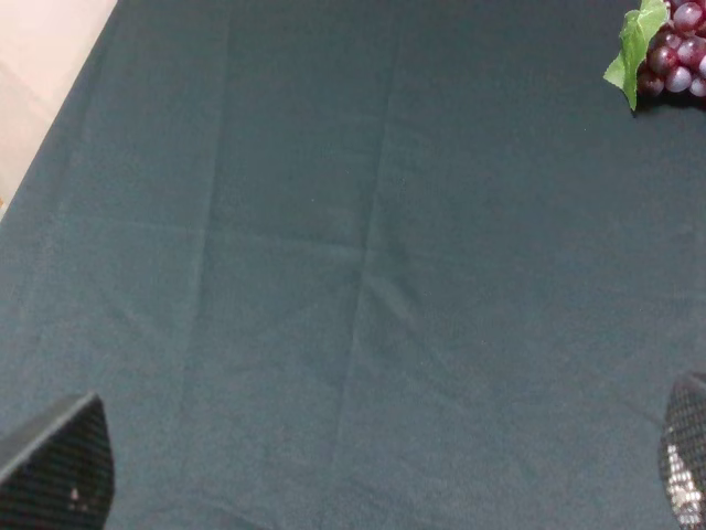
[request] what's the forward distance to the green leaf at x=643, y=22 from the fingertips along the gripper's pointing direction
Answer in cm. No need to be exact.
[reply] 39 cm
